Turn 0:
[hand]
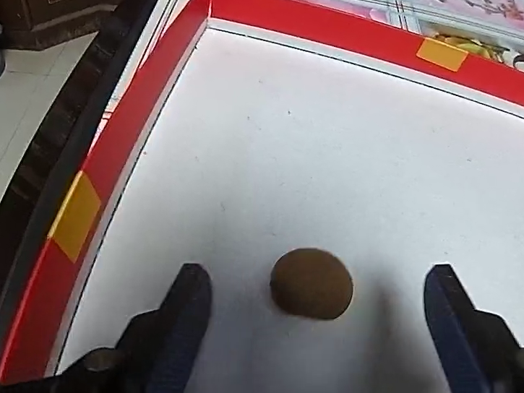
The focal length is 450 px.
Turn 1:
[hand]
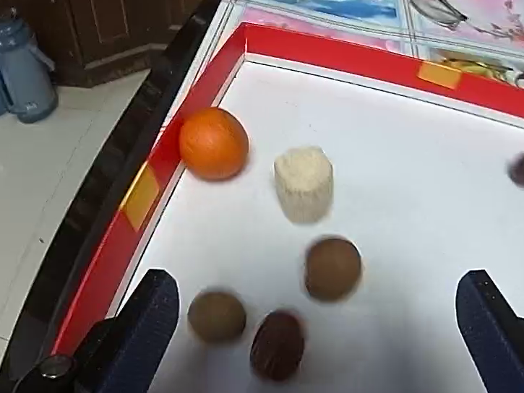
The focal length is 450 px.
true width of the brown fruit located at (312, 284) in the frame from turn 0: 1.1 inches
